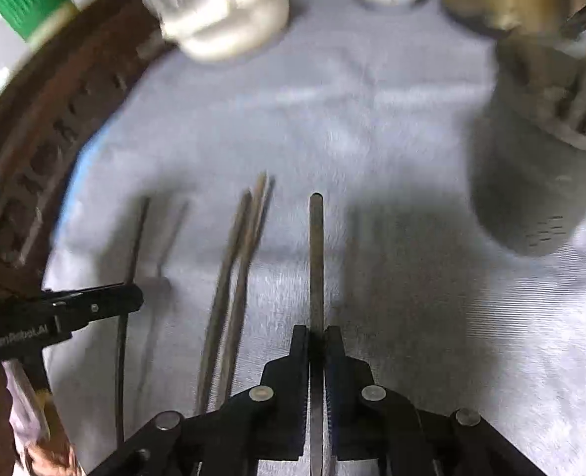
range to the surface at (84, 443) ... 186 mm
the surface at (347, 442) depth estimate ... 61 mm
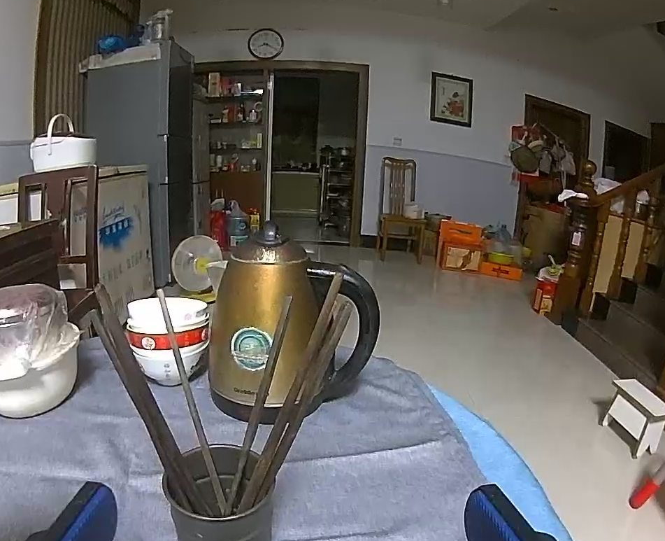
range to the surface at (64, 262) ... 1443 mm
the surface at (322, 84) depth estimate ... 4644 mm
